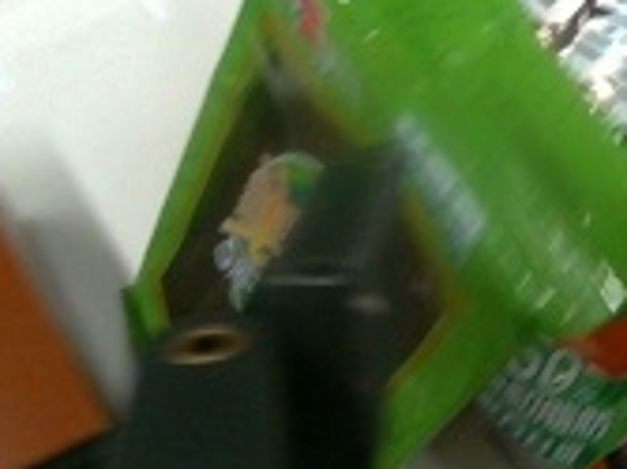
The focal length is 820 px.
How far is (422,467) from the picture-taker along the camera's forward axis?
229mm

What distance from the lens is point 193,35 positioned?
0.32m

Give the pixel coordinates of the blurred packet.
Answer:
[422, 178]

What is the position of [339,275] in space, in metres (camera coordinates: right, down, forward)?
(0.003, 0.004, 0.076)

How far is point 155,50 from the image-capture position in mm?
320

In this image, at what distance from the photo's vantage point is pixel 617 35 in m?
0.14

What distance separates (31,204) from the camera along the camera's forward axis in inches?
11.37

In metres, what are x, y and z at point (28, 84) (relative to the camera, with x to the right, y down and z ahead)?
(-0.102, -0.055, 0.316)

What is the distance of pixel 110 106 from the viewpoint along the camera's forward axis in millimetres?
307

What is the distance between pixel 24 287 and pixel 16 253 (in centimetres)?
1.1

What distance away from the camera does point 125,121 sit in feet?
0.99

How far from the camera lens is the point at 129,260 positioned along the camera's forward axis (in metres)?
0.27
